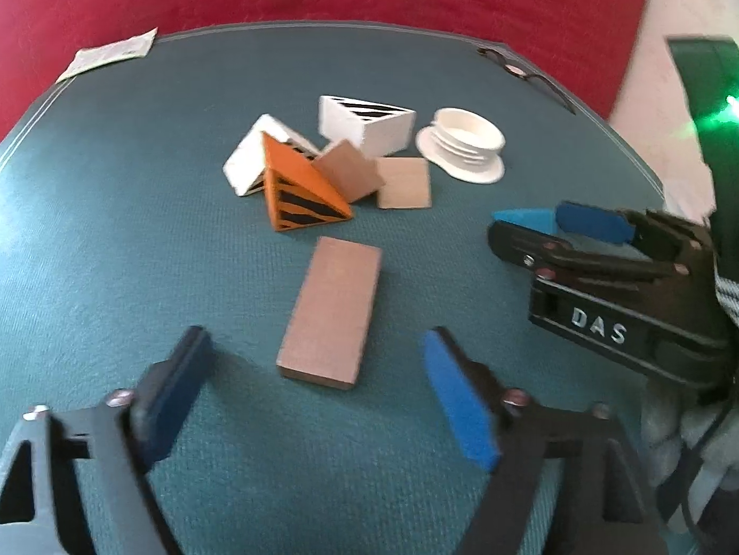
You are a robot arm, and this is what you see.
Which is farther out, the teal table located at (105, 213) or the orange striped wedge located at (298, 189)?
the teal table
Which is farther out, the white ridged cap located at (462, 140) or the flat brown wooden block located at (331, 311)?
the white ridged cap
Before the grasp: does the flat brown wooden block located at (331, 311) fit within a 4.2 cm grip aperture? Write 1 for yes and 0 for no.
1
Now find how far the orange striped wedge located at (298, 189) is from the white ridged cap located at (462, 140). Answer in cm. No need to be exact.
11 cm
